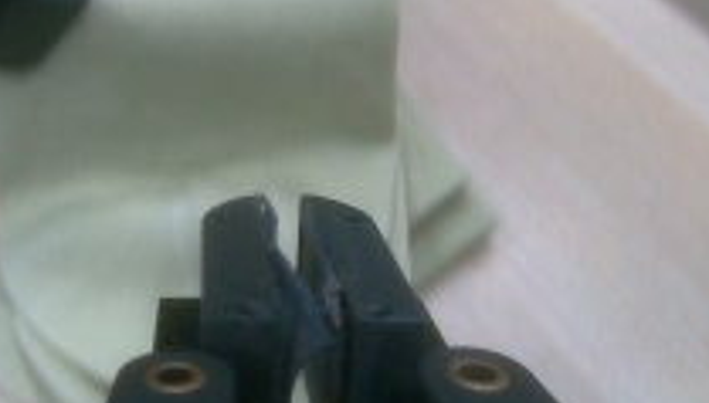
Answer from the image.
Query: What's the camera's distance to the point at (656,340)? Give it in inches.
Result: roughly 5.7 in
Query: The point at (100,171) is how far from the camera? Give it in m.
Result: roughly 0.128 m
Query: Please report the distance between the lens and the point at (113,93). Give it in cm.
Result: roughly 12.3 cm
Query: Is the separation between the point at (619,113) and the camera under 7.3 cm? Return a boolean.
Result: false
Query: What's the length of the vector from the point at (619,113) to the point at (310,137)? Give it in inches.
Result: roughly 3.1 in
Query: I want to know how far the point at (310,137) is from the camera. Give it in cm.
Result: roughly 11.8 cm
